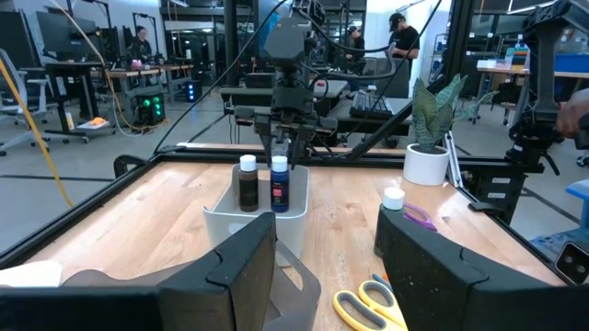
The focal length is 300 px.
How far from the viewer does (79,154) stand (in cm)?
311.6

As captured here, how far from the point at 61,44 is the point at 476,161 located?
440.8cm

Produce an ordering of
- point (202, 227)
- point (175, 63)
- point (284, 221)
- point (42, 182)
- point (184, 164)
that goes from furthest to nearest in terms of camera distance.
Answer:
point (175, 63), point (42, 182), point (184, 164), point (202, 227), point (284, 221)

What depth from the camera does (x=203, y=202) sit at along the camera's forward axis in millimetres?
573

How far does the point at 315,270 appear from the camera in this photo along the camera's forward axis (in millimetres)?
399

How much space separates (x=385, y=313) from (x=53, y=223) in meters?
0.502

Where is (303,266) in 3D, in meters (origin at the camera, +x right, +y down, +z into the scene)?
(0.006, 0.096, 0.293)

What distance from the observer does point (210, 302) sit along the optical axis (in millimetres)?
50

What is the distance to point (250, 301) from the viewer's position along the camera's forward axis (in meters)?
0.073

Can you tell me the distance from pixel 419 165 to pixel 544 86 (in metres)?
0.373

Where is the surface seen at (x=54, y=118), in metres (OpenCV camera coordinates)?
(-3.196, -0.663, 3.888)

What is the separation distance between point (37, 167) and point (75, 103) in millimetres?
1371

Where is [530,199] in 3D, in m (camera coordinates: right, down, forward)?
(1.849, 0.243, 2.334)

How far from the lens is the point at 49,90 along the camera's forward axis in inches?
140.79

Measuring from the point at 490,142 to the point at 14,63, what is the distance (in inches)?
209.24

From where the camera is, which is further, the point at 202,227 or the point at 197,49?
the point at 197,49

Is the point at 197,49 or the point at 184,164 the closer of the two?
the point at 184,164

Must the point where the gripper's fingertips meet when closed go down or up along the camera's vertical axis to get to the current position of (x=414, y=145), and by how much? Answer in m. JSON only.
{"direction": "up", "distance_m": 0.073}

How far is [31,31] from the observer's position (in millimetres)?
3359

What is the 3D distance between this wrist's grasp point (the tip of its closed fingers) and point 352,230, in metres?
0.404

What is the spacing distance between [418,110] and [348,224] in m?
0.314

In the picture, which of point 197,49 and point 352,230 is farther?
point 197,49

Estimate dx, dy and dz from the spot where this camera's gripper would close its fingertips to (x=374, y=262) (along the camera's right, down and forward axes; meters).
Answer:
(0.098, 0.113, 0.307)

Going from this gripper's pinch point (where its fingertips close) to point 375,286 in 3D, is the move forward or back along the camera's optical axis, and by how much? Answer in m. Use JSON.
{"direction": "forward", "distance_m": 0.256}

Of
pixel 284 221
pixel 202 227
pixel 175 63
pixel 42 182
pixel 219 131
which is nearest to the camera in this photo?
pixel 284 221

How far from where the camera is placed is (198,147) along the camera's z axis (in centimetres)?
85.8

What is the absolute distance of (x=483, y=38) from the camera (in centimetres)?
422.6
